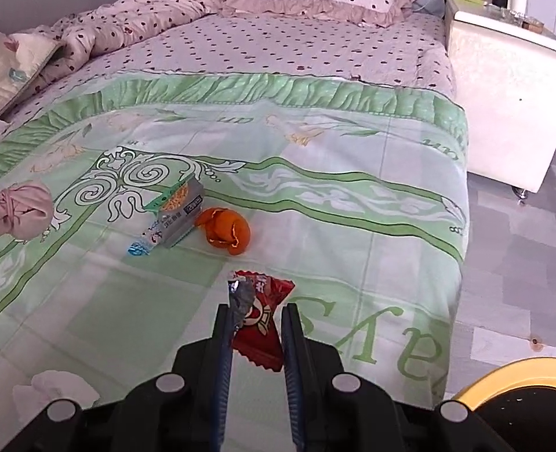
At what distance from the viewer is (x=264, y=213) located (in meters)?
0.424

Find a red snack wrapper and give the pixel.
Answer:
(262, 315)

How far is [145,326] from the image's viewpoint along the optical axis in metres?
0.315

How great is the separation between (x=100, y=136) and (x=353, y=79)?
554mm

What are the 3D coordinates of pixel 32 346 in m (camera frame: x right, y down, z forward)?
(-0.256, 0.127, 0.293)

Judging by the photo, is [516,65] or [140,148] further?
[516,65]

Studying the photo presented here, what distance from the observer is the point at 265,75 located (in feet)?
2.483

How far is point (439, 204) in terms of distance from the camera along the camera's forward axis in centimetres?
41.1

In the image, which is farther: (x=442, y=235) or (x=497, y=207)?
(x=497, y=207)

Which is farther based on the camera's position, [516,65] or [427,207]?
[516,65]

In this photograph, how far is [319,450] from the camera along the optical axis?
0.063 m

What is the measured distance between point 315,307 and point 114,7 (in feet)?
6.147

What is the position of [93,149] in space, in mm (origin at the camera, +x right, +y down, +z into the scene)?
(-344, -144, 591)

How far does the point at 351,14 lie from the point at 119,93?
101.8cm

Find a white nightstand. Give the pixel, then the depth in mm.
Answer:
(505, 103), 946 mm

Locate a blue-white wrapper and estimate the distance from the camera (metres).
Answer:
[155, 234], 0.400 metres

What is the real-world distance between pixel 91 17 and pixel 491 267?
2.069 m

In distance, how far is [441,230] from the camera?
379 mm

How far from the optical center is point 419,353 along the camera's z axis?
0.924 ft

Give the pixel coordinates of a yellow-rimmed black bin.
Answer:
(552, 434)

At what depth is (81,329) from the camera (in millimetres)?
313
